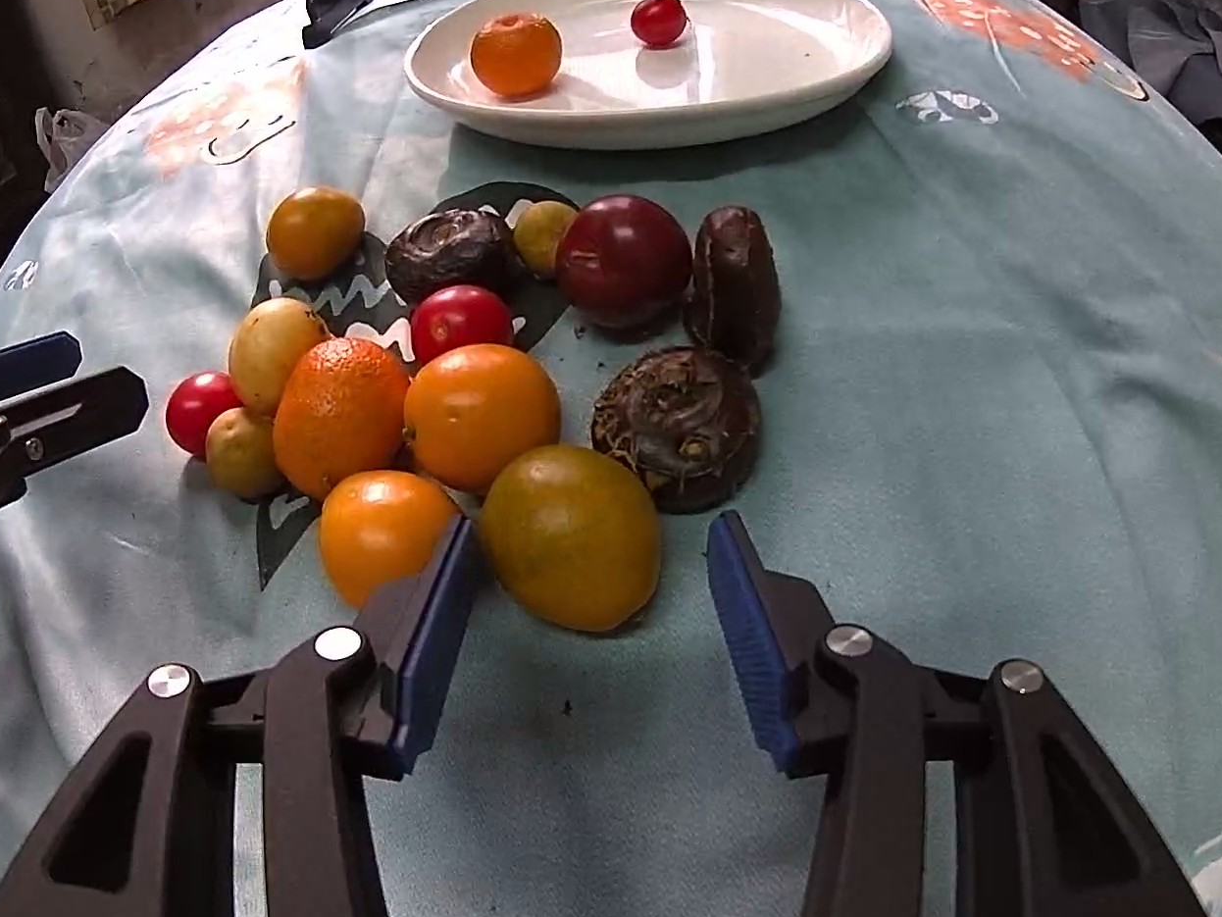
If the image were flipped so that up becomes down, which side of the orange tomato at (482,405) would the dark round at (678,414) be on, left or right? right
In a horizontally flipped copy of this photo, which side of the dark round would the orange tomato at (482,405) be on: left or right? right
